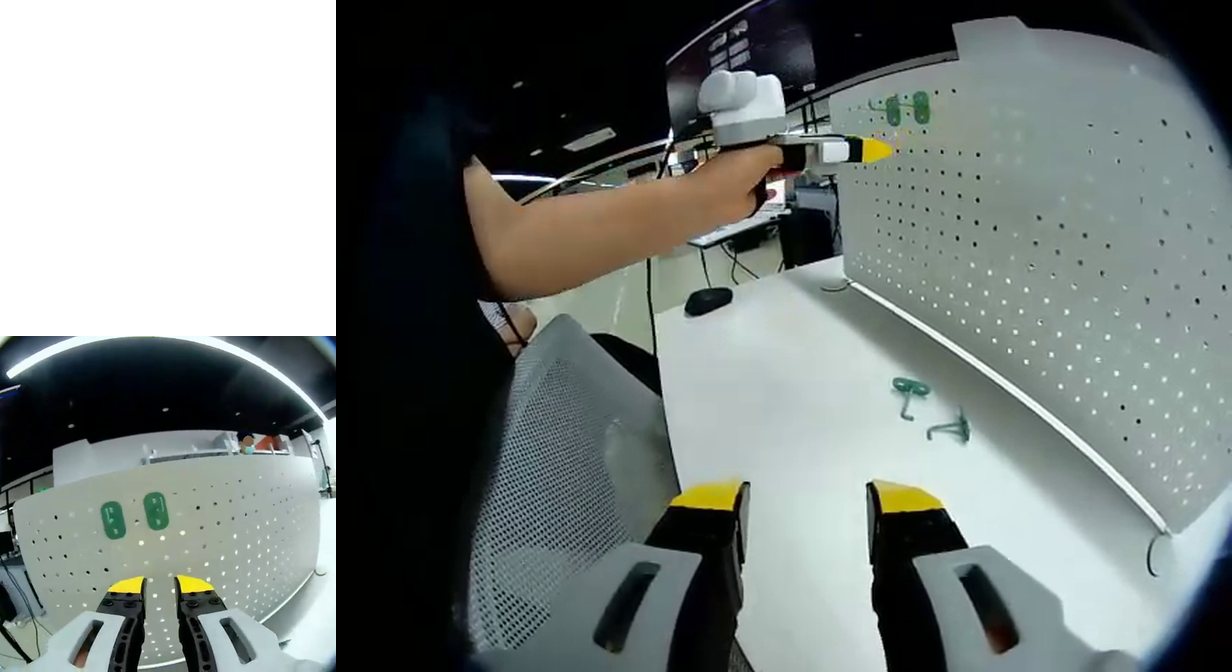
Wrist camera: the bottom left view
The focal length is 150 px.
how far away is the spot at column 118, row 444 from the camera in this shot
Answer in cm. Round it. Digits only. 262
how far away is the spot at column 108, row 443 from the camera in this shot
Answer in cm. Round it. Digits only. 257
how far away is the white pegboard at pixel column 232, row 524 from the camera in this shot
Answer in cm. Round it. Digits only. 20
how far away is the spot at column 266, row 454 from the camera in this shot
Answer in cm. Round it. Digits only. 282
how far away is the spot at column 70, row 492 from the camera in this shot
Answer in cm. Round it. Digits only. 15
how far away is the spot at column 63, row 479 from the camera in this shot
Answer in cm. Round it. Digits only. 218
